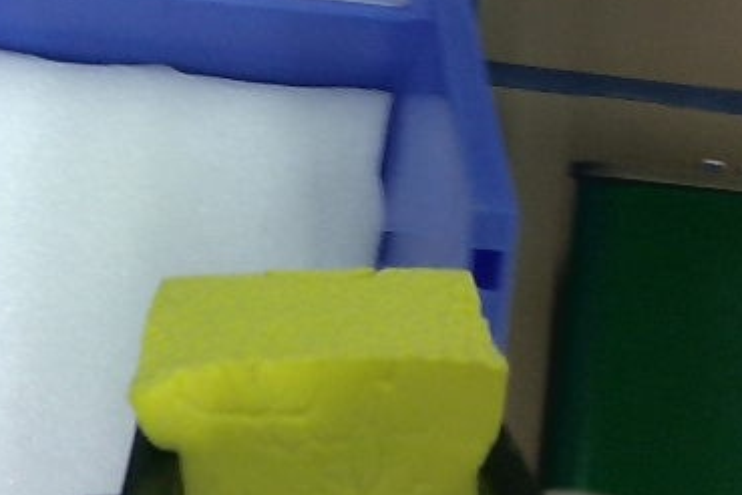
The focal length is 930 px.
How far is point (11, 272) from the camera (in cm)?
34.3
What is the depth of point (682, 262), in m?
0.30
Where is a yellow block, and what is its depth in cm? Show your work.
Position in the image: (326, 405)
Endpoints: (145, 433), (497, 433)
Apparent size = 497 - 145 = 352 px
Physical size ≈ 5.0 cm
Distance = focal length * physical size / apparent size = 930 * 5.0 / 352 = 13.2 cm
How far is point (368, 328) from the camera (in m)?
0.14
